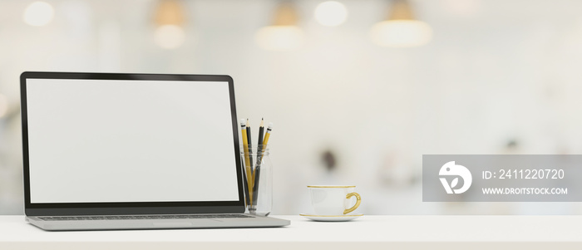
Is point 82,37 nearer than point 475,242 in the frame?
No

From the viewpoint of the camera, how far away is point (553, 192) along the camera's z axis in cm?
157

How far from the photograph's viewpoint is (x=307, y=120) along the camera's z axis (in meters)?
1.56

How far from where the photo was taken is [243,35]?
157 cm

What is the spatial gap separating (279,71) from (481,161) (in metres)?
0.50

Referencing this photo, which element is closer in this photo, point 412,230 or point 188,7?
point 412,230

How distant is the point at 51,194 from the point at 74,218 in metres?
0.12

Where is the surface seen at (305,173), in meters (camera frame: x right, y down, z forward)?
(0.03, 0.11, 1.55)

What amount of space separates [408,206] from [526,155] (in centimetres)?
29

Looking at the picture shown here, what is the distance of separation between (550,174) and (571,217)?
11cm

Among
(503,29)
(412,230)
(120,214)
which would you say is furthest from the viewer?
(503,29)

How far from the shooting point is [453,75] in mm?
1577

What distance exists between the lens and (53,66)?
4.99 feet

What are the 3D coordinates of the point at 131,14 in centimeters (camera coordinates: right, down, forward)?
(-36, -25, 155)

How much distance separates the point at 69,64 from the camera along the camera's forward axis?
60.1 inches

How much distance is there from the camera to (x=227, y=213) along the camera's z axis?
1400mm

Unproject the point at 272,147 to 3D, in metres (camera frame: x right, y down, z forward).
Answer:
(-0.04, 0.05, 1.55)

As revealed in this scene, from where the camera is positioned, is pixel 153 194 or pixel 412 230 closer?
pixel 412 230

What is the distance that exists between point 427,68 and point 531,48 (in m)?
0.24

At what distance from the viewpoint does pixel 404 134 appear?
1565 mm

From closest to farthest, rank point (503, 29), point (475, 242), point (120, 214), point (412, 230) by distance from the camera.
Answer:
1. point (475, 242)
2. point (412, 230)
3. point (120, 214)
4. point (503, 29)

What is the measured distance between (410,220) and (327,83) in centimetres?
37

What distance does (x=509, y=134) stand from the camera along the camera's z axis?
1.57m
